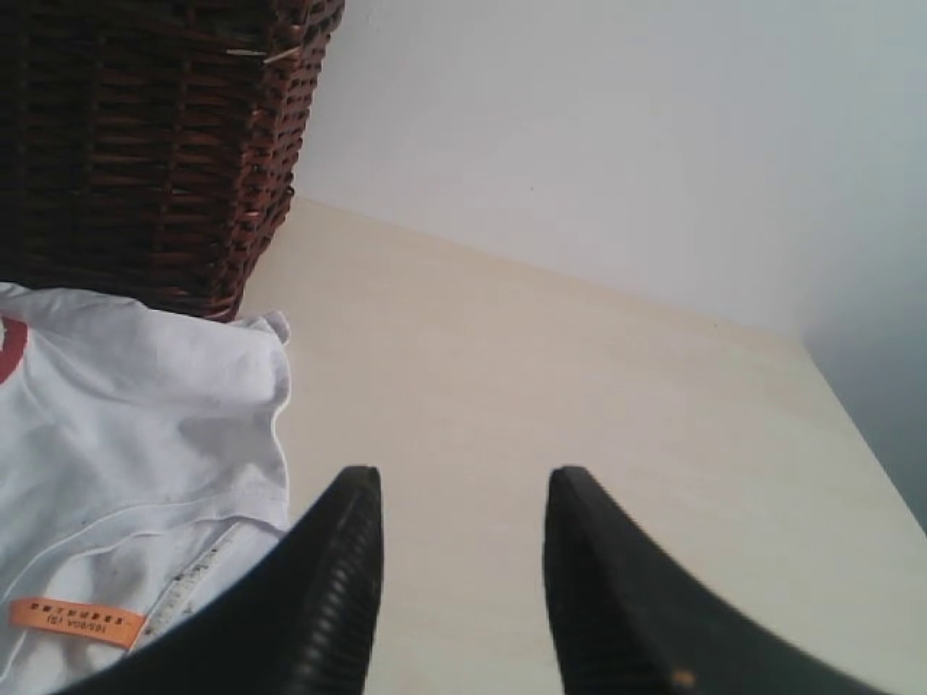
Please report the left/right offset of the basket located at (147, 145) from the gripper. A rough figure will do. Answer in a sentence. The lateral shift required before the jaws line up with the basket located at (147, 145) is 18 centimeters left.
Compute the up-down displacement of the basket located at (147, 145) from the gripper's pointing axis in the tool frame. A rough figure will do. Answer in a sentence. Seen from the wrist camera, the basket located at (147, 145) sits off the gripper axis vertically, at 2 centimeters up.
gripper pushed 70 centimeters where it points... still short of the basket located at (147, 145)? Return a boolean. False
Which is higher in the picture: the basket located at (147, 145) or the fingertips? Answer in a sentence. The basket located at (147, 145) is higher in the picture.
